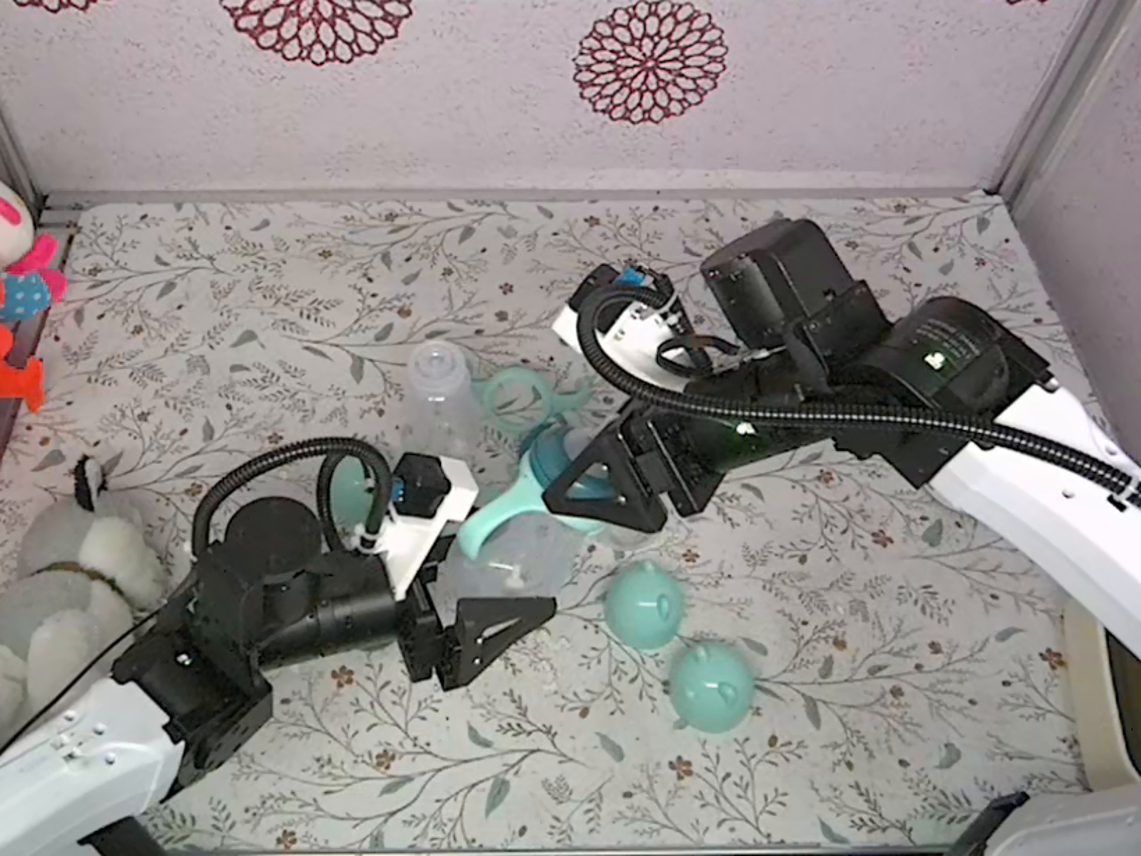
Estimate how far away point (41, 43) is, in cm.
111.2
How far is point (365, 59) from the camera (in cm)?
113.5
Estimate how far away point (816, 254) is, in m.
0.54
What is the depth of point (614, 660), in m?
0.89
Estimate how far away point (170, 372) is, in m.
1.08
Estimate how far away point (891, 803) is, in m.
0.82
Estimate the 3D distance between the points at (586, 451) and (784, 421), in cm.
11.5
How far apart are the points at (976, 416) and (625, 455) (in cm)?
19.2
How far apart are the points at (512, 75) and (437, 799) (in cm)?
73.2
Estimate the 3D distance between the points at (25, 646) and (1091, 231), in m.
1.15
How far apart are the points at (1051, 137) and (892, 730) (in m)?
0.71
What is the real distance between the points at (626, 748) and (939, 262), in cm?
66.4
